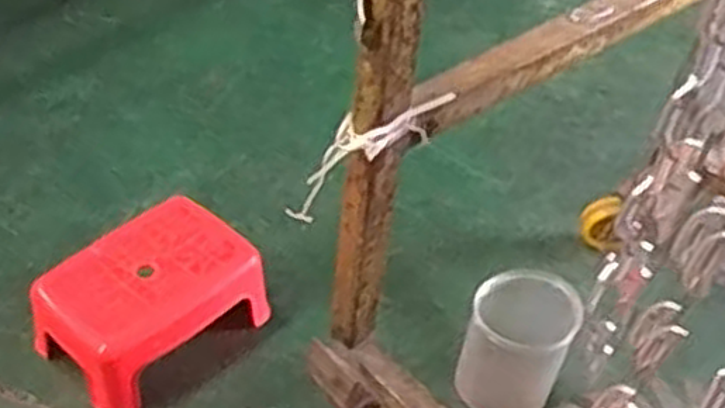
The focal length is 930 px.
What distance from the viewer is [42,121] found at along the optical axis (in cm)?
132.7

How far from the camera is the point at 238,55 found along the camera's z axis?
150.0 centimetres

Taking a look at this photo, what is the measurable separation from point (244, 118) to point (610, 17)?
65.6 cm

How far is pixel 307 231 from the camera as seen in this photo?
3.911ft

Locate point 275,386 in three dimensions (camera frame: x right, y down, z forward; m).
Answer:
(-0.095, 0.201, 1.020)

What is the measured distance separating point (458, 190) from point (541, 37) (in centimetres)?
52.3

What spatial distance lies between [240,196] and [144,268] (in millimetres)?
259

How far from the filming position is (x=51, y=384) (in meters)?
0.99

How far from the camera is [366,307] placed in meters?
0.84

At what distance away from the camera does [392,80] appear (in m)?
0.68

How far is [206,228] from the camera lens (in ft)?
3.45

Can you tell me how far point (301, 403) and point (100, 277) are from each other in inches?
10.27

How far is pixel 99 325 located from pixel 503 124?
0.70 metres

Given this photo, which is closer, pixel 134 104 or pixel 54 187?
pixel 54 187

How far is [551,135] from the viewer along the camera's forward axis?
4.560 ft

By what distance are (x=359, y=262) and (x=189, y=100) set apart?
68.8cm

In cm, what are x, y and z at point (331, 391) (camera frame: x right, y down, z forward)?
(-3.0, 18.6, 92.2)

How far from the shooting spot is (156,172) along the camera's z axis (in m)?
1.27

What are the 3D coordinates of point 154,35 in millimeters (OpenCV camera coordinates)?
(-343, -277, 1538)
